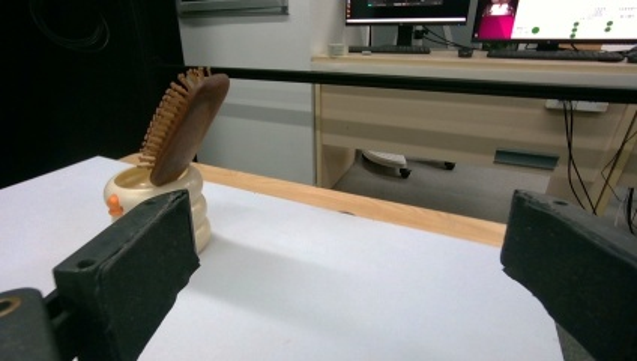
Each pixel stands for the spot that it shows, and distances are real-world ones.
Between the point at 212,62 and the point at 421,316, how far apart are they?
65.71 inches

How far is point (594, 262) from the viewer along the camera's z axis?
0.065 metres

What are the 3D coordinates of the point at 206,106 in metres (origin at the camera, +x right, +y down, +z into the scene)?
(-0.102, -0.068, 0.300)

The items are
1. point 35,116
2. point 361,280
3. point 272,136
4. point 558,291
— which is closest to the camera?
point 558,291

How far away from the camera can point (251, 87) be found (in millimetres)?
1640

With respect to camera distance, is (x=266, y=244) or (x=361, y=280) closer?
(x=361, y=280)

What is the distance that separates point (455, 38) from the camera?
189.3 centimetres

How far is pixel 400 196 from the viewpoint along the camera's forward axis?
180.8cm

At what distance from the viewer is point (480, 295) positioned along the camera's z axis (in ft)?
1.064

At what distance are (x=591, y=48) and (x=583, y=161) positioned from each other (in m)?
0.514

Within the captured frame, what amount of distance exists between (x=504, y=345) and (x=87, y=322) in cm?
31.4

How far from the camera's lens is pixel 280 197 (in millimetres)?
556

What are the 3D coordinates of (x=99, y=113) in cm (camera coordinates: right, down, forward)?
(-98.3, -30.2, 146.3)

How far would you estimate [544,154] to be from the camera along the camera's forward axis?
4.089 ft

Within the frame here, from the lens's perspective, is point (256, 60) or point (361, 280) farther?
point (256, 60)

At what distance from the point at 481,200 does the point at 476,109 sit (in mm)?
664

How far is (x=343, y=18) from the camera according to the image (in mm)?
1713

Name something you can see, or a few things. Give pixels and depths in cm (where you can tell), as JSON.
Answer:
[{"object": "hairbrush", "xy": [187, 125], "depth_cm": 29.5}, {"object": "holder", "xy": [197, 197]}]
